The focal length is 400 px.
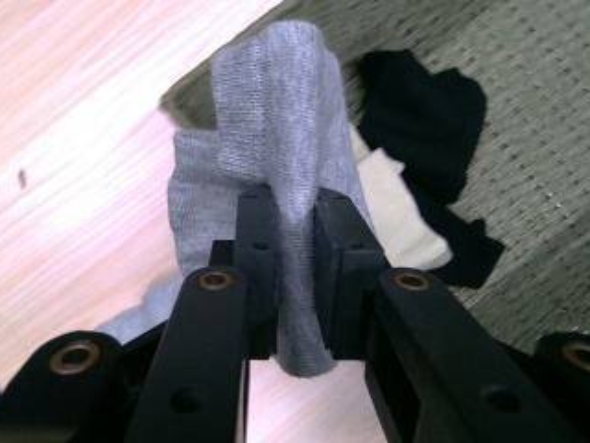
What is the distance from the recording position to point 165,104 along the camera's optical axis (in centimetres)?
19.3

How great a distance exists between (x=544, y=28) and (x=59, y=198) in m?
0.404

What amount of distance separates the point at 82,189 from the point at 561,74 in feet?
1.262

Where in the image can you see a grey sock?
(279, 157)

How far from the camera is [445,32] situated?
1.050ft

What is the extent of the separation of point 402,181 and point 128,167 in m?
0.211

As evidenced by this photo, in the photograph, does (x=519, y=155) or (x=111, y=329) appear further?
(x=519, y=155)

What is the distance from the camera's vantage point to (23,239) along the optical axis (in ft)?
0.988

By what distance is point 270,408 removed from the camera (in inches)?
11.97

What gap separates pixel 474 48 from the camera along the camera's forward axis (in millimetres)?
321

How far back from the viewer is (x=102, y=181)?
0.307 metres

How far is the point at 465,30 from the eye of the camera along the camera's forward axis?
32.1 cm

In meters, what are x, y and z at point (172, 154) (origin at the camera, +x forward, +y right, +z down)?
(0.312, -0.098, -0.054)

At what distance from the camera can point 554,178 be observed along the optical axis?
31.8cm

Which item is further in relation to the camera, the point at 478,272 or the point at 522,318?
the point at 522,318

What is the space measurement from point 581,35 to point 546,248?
0.167 m

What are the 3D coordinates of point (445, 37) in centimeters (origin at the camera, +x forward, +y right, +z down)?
(32.0, 11.6, -14.3)
